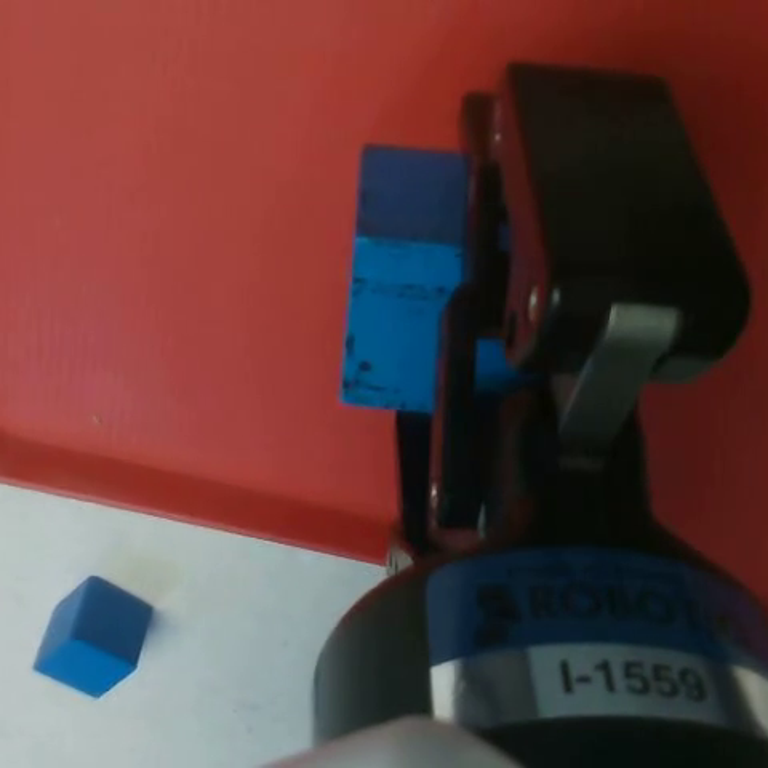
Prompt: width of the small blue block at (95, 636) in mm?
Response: 37 mm

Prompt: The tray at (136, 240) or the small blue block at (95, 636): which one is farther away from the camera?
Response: the small blue block

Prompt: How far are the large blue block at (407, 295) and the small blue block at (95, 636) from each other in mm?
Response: 216 mm

